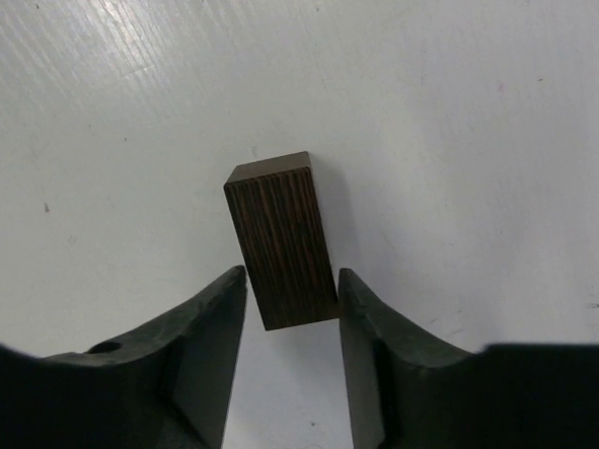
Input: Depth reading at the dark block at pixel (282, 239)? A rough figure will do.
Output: Somewhere near 14 cm.
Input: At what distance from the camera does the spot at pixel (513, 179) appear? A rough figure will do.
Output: Its depth is about 16 cm.
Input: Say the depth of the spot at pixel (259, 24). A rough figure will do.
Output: Estimated at 14 cm.
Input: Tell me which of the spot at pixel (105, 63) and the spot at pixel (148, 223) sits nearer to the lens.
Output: I'd say the spot at pixel (105, 63).
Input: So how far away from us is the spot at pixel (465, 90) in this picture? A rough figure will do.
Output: Roughly 15 cm from the viewpoint.
